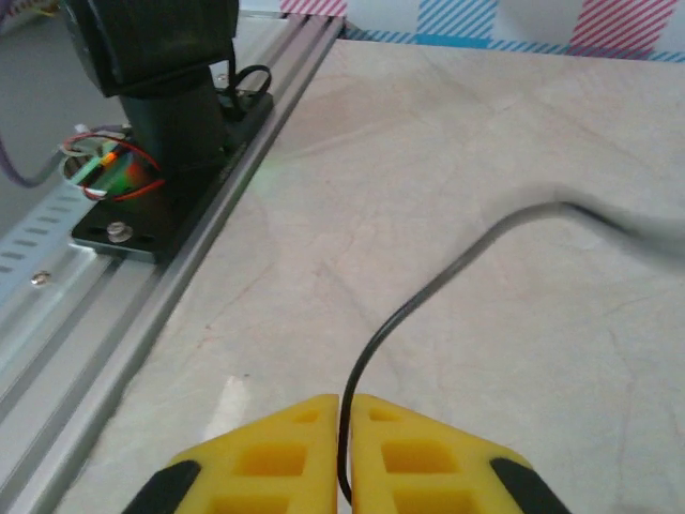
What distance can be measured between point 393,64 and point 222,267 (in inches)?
11.59

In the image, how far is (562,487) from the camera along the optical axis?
0.551 feet

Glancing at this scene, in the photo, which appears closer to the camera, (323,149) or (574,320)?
(574,320)

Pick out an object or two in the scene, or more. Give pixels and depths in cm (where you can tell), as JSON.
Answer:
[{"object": "black cable", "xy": [428, 291]}, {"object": "aluminium rail", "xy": [64, 353], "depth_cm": 21.4}]

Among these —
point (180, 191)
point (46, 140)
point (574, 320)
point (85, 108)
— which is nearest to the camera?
point (574, 320)

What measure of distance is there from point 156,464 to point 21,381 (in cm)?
8.6

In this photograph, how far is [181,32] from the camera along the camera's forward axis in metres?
0.220

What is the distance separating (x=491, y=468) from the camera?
61 mm

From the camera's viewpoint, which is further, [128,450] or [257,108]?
[257,108]

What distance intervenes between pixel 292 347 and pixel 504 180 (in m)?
0.193

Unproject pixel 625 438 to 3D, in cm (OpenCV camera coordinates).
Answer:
(12.4, 7.8, 17.9)

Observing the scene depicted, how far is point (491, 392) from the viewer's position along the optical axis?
195mm

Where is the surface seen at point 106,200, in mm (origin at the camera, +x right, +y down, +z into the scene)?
(-152, -38, 275)

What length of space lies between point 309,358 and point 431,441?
14.3 cm

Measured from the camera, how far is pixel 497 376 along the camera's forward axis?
7.88 inches

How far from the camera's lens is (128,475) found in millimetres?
175

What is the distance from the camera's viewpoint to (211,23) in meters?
0.228

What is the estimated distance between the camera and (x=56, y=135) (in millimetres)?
358
